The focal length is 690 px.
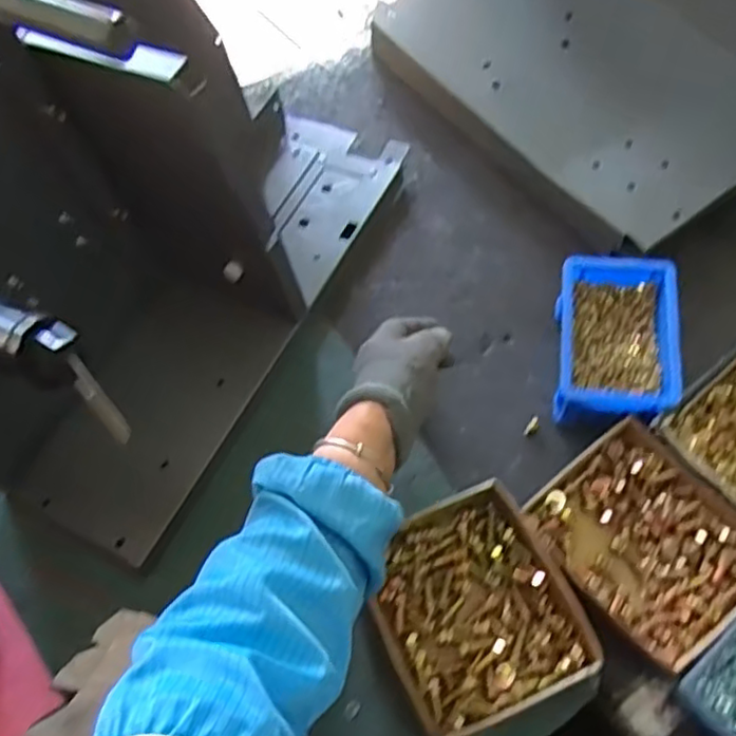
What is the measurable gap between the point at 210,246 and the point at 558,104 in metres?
0.401

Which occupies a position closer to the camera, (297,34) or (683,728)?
(683,728)

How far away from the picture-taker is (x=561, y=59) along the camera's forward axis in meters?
0.831

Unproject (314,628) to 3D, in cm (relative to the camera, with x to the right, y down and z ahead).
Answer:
(-3.1, 15.0, 37.4)

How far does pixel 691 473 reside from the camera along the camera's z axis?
0.568 m

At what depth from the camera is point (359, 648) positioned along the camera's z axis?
1.727ft

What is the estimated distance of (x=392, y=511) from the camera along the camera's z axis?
1.420 ft

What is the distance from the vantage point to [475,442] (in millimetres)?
631

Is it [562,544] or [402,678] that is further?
[562,544]

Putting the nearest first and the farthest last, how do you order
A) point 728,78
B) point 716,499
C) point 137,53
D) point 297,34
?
point 137,53 < point 716,499 < point 728,78 < point 297,34

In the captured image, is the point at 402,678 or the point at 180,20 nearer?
the point at 402,678

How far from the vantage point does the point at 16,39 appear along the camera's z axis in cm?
53.3

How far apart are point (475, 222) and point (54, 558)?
536mm

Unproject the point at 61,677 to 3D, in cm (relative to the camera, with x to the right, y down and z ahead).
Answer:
(-25.2, 25.5, 53.2)

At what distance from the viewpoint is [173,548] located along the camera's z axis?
0.589m

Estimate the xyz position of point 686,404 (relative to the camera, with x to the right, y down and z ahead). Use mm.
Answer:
(268, 35, 582)

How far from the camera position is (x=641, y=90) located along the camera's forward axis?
796 mm

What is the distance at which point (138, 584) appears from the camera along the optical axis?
566 mm

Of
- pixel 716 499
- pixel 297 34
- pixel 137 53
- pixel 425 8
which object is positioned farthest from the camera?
pixel 297 34

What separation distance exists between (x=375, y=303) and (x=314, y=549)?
365mm

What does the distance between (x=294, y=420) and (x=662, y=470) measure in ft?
1.103

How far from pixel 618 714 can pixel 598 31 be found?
0.734 m

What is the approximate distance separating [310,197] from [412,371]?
1.137 ft
